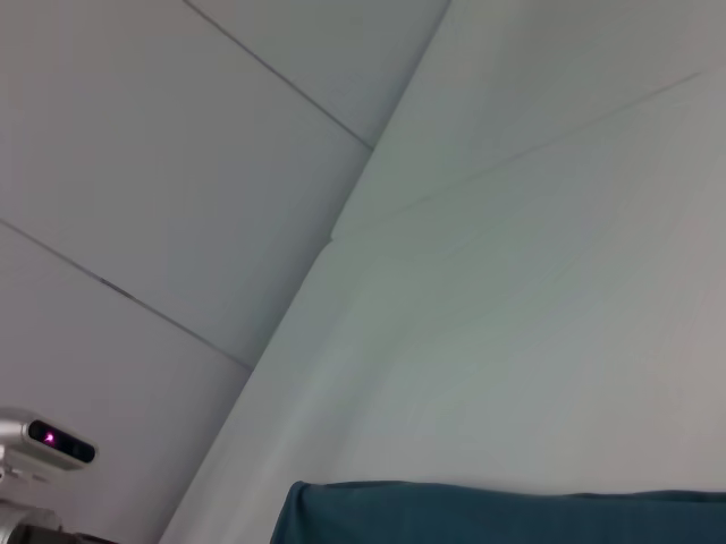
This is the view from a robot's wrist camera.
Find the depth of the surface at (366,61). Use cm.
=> ~120.8 centimetres.
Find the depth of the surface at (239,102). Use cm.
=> ~107.8 centimetres.
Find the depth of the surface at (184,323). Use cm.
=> ~99.3 centimetres.
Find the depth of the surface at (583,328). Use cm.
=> ~44.3 centimetres.
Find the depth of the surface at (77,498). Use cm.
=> ~89.4 centimetres.
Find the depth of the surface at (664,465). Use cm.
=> ~33.6 centimetres.
